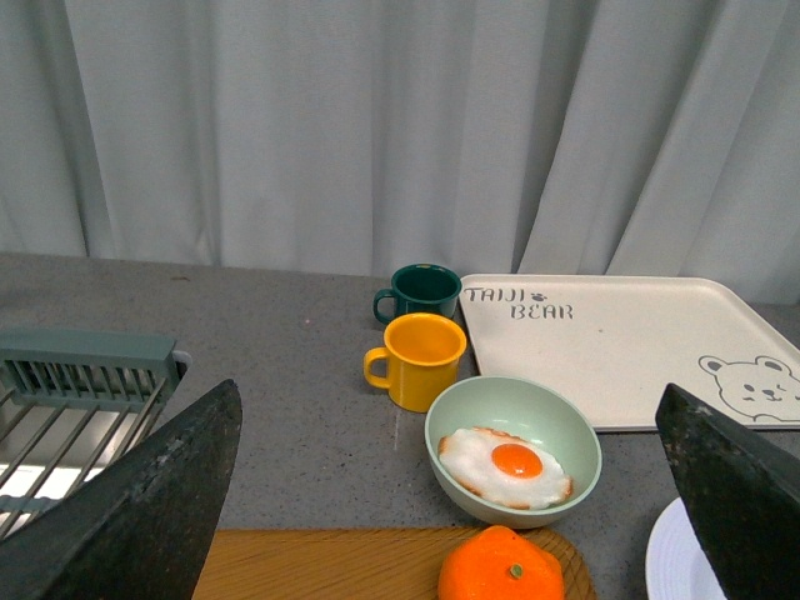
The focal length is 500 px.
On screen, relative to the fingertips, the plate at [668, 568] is lower.
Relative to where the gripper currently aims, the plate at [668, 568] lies 6.7 inches right and 9.9 inches down.
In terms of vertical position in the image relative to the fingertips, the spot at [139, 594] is further down.
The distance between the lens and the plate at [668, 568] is 13.0 inches.
